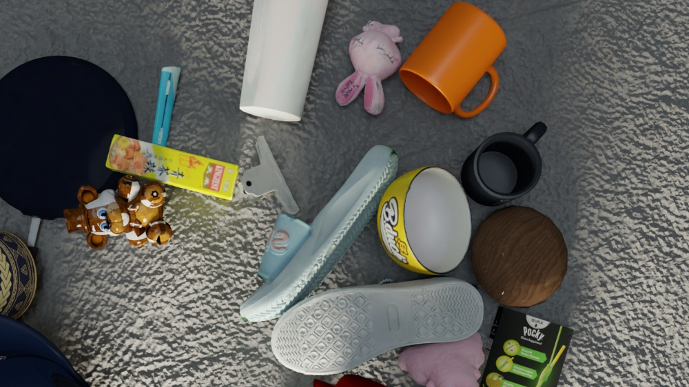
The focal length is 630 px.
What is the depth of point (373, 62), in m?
0.710
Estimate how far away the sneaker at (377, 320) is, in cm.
69.4
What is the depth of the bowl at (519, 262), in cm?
70.3
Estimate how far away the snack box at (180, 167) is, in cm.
73.7
